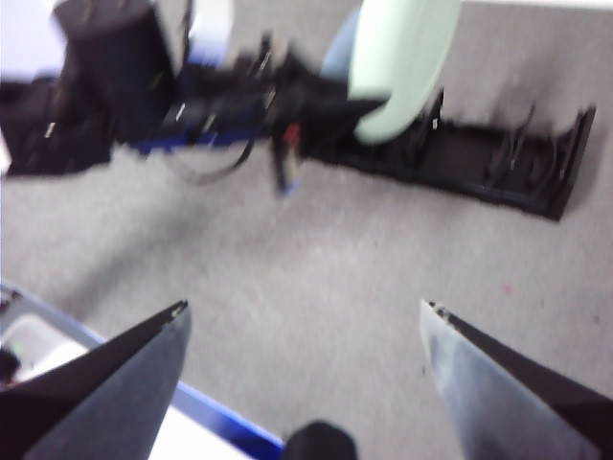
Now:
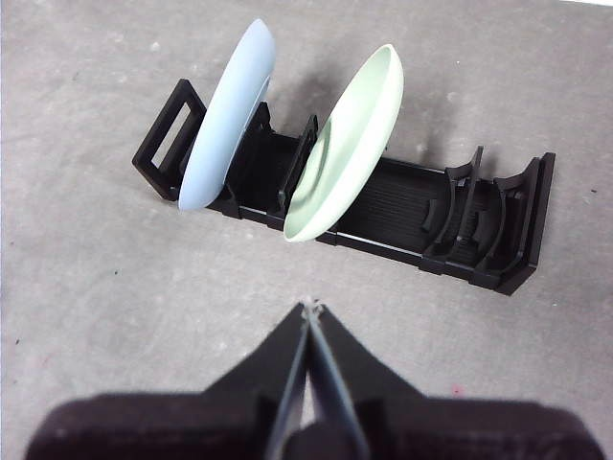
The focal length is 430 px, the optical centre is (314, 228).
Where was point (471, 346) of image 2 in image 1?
[521, 258]
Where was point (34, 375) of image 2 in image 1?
[180, 264]
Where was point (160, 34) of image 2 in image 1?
[281, 41]
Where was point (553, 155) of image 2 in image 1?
[594, 106]
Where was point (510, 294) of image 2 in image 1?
[557, 221]
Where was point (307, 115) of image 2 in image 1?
hidden
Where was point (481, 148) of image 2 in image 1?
[535, 102]
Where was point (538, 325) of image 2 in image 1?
[581, 244]
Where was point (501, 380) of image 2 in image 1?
[545, 283]
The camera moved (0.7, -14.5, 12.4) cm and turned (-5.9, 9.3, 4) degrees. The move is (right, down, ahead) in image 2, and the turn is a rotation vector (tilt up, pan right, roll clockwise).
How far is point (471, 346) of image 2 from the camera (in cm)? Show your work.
In image 1: (521, 258)
Lens distortion: small
With the camera's turn undone = (521, 258) rotated by (5.9, -9.3, -4) degrees = (441, 202)
Shift in y = 202 - 346 = -144 px
Pixels from centre = 202 - 228 = -26 px
Depth = (focal length · move down - pixels from centre · move ahead) / shift = (430 · (-14.5) - (-26) · 12.4) / (-144) = (-6235 - (-322.4)) / (-144) = -5912.6 / (-144) = 41.1 cm
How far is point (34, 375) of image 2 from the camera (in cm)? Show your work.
In image 1: (180, 264)
Lens distortion: small
With the camera's turn undone = (180, 264) rotated by (5.9, -9.3, -4) degrees = (101, 233)
Shift in y = 233 - 375 = -142 px
Pixels from centre = 233 - 228 = 5 px
Depth = (focal length · move down - pixels from centre · move ahead) / shift = (430 · (-14.5) - 5 · 12.4) / (-142) = (-6235 - 62) / (-142) = -6297 / (-142) = 44.3 cm
